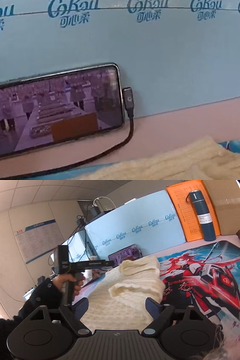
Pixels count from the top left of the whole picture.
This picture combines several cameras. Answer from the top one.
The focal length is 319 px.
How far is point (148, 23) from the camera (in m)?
0.347
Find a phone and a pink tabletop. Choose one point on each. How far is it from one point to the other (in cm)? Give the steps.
Phone: at (46, 111), depth: about 31.4 cm
Pink tabletop: at (178, 118), depth: about 40.1 cm
Gap in the image plane: about 14.7 cm
Depth gap = 40.1 - 31.4 = 8.7 cm
Total distance = sqrt(gap in the image plane^2 + depth gap^2) = sqrt(14.7^2 + 8.7^2) = 17.1 cm
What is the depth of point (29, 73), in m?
0.305
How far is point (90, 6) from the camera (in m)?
0.307
